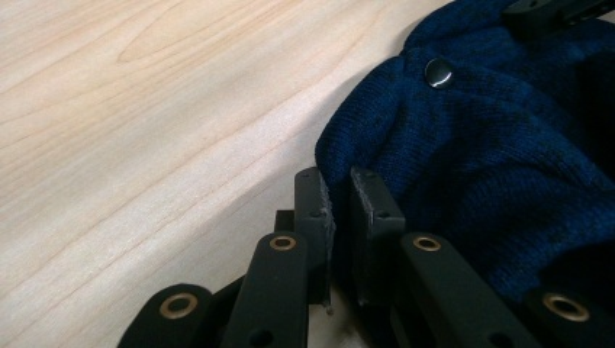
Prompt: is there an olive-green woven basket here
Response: no

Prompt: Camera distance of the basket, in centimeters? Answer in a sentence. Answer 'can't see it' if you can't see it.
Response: can't see it

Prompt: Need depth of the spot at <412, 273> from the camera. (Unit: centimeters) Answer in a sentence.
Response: It's 6.4 cm away.

